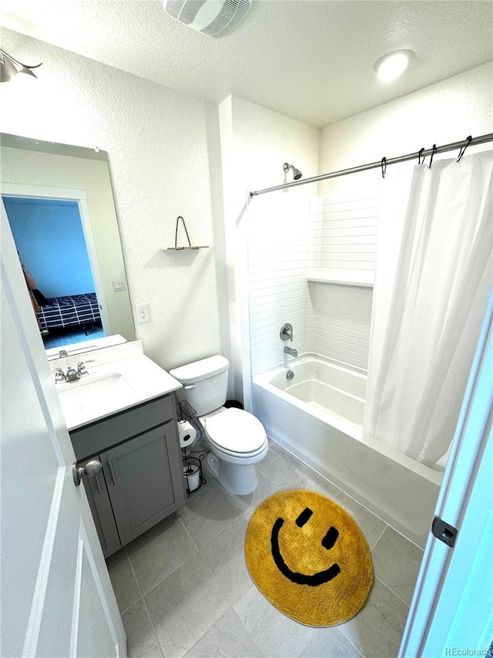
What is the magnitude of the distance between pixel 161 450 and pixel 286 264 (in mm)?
1682

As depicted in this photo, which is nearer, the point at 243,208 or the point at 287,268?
the point at 243,208

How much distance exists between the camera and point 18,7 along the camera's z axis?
1029mm

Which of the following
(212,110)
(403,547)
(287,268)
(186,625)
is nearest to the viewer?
(186,625)

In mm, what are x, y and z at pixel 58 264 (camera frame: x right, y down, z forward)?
(-969, -334, 1386)

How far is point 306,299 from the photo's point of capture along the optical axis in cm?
255

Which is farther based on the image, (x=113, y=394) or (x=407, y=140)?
(x=407, y=140)

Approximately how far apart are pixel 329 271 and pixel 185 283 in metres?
1.32

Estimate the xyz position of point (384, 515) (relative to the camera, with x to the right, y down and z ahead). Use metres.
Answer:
(0.79, 1.08, 1.55)

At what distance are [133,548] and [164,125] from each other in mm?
2405

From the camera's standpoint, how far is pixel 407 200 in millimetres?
1262

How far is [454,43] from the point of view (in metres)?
1.31

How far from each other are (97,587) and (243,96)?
8.02 ft

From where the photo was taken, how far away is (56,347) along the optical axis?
4.77 feet

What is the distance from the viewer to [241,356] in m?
2.15

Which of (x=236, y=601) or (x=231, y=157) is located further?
(x=231, y=157)

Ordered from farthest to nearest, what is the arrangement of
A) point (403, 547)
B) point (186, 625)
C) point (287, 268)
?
point (287, 268)
point (403, 547)
point (186, 625)

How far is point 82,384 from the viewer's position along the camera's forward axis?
4.58ft

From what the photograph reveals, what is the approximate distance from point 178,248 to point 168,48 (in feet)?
3.06

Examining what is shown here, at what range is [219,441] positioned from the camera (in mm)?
1617

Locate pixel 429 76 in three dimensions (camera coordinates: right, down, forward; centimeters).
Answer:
(107, -147, 156)

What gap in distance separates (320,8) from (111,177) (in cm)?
121

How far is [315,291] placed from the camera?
8.36 ft
